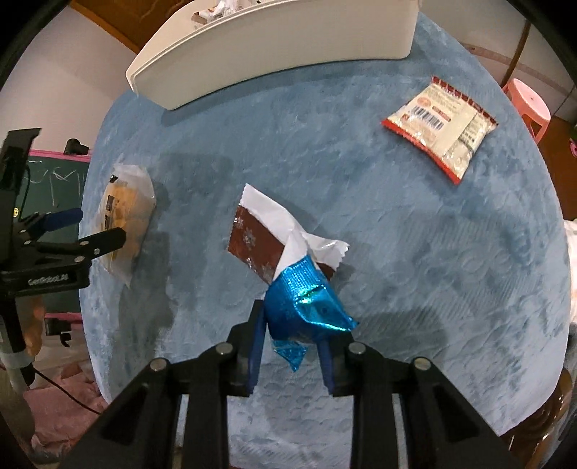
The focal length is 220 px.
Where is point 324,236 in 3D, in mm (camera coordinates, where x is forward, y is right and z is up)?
(134, 21, 7)

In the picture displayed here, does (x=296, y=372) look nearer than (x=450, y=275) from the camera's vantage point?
No

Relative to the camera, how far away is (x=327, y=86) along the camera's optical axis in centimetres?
14.7

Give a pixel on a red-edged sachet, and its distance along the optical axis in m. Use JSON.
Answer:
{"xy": [442, 126], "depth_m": 0.106}

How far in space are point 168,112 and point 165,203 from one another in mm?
136

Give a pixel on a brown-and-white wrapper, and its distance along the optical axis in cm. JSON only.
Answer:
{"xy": [259, 237], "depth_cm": 11.9}

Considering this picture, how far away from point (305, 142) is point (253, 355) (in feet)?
0.453

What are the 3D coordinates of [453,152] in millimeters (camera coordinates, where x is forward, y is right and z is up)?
(104, 107, 62)

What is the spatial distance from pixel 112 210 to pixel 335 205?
20.2 cm

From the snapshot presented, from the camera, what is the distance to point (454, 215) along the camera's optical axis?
110mm

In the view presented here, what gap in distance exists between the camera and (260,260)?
123 millimetres

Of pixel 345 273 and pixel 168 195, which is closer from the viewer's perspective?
pixel 345 273

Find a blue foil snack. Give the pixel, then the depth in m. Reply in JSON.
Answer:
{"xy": [306, 306], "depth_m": 0.084}

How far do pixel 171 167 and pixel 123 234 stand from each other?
8.2 cm

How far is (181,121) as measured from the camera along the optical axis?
0.641 feet

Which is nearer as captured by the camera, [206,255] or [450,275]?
[450,275]

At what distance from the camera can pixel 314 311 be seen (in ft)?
0.273

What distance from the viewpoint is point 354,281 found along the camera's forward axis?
0.412ft

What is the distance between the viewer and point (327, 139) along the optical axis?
14.1cm

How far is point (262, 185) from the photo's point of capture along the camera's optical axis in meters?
0.152
